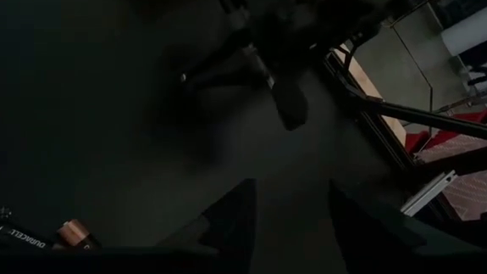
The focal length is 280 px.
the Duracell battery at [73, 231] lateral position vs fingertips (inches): 6.0 left
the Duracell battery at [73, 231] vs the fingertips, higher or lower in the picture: lower
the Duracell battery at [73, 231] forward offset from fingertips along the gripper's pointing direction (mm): 69
